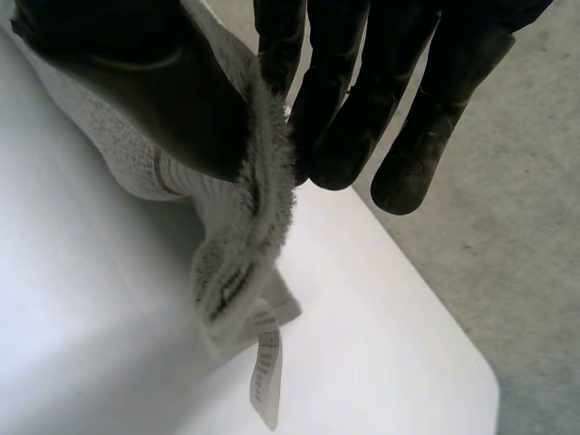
What's the camera depth reading for the spot at pixel x=294, y=247? -> Around 53.3 cm.
What's the depth to the spot at pixel x=558, y=364? -> 61.5 cm.
Can you see whether the spot at pixel x=504, y=360 or the spot at pixel x=385, y=325 is farther from the camera? -> The spot at pixel x=504, y=360 sits farther back.
Quick one: depth of the spot at pixel x=413, y=372? -> 54.0 cm from the camera.
Which object lies further away from the lens, the spot at pixel x=492, y=345 or the spot at pixel x=300, y=334? -> Looks like the spot at pixel x=492, y=345.
How far is the spot at pixel x=294, y=247 located from the spot at pixel x=385, y=325? -> They're about 19.4 cm apart.
